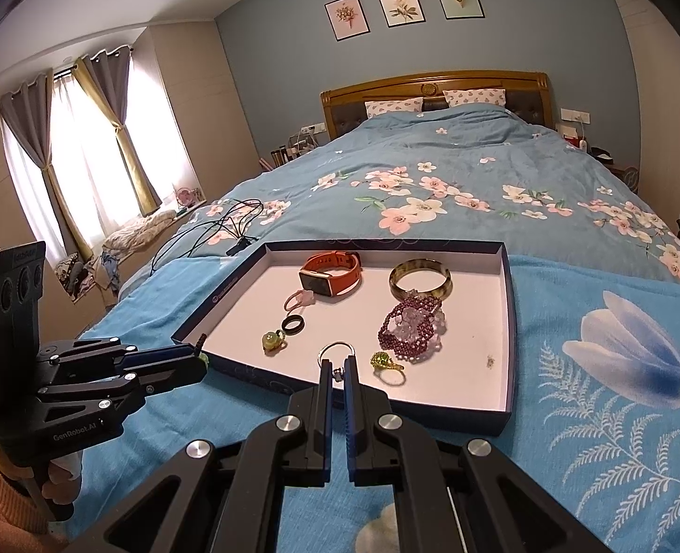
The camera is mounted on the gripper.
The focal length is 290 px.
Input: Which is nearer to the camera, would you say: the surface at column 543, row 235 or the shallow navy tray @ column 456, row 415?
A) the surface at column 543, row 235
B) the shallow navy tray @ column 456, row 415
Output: B
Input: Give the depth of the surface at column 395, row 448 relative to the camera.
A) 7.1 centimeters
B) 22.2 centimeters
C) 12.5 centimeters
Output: A
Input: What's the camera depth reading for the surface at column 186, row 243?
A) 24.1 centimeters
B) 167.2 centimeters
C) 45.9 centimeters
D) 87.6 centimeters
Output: D
